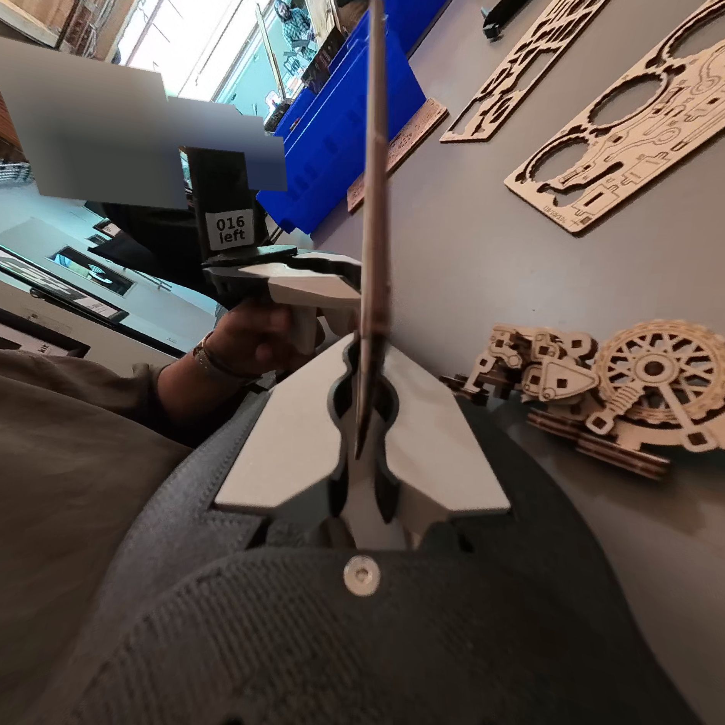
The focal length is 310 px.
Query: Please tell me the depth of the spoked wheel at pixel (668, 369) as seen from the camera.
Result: 93 mm
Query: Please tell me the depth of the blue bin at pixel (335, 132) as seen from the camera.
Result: 436 mm
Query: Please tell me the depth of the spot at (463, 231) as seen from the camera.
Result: 239 mm
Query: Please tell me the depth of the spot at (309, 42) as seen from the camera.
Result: 4489 mm
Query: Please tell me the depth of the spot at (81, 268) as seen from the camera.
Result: 3913 mm
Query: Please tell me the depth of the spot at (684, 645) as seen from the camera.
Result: 83 mm
